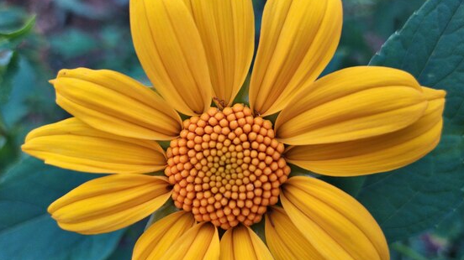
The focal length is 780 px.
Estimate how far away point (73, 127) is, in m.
0.156
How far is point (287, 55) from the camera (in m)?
0.153
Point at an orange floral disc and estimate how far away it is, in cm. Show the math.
Position in the image: (226, 167)
Edge pixels: (213, 223), (242, 104)
Size in pixels = √((242 − 213)² + (223 − 104)²) = 122 px
Actual size ≈ 2.5 cm
Depth = focal length × actual size / size in pixels = 780 × 2.5 / 122 = 16.0 cm
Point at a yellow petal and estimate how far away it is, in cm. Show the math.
Position in the image: (376, 147)
Edge pixels: (287, 160), (441, 127)
Size in pixels = √((441 − 287)² + (160 − 127)²) = 157 px
Actual size ≈ 3.0 cm
Depth = focal length × actual size / size in pixels = 780 × 3.0 / 157 = 14.9 cm
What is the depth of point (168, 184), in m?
0.164
